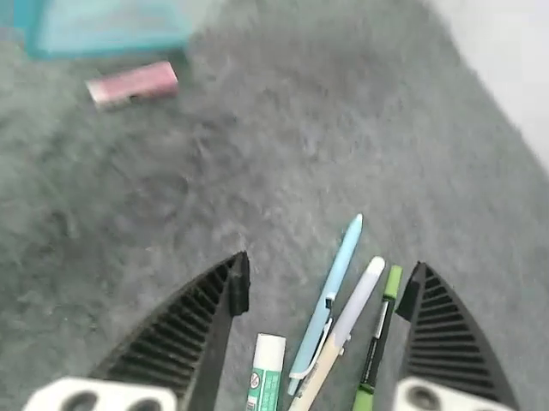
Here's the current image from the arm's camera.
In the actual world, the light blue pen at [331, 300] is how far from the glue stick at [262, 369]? around 0.071 m
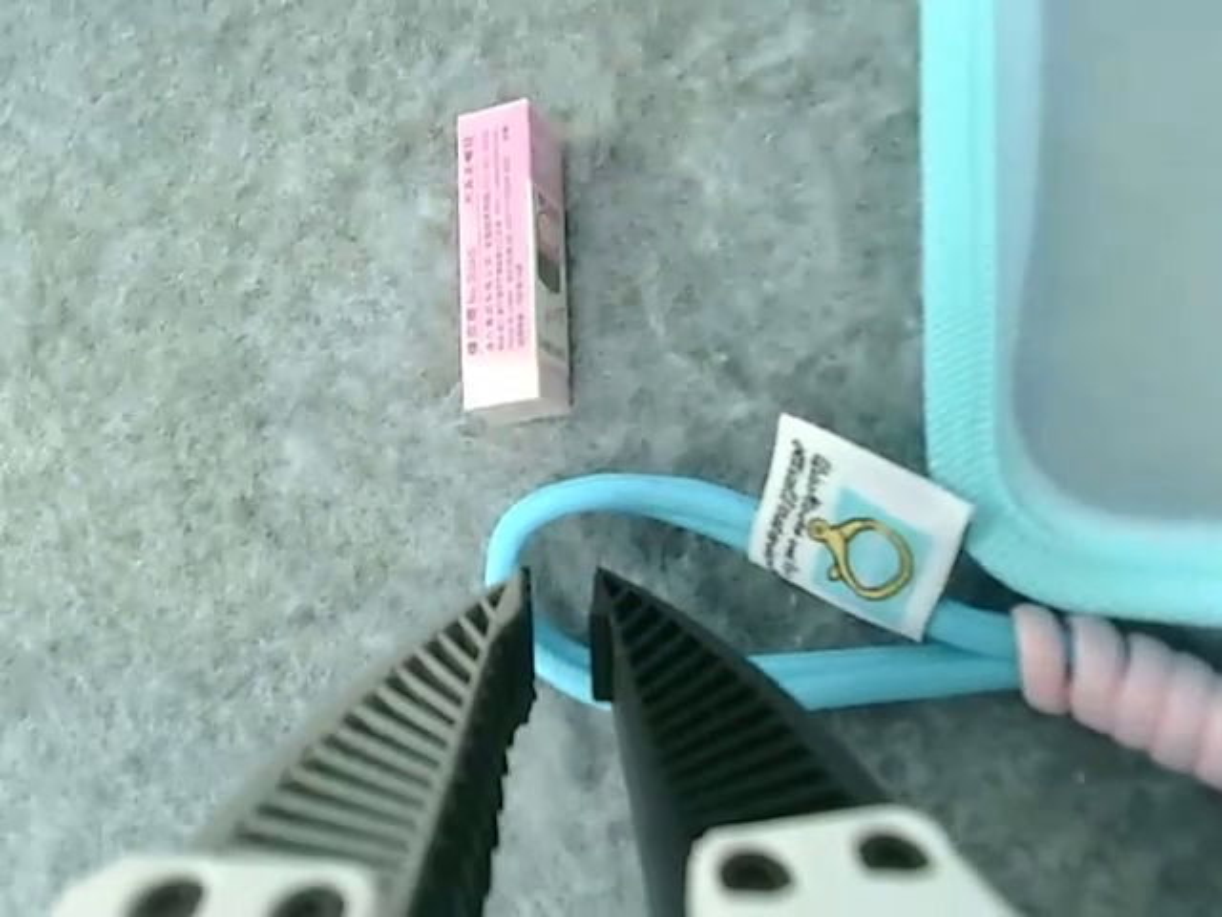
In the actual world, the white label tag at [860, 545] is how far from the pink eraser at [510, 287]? around 0.073 m
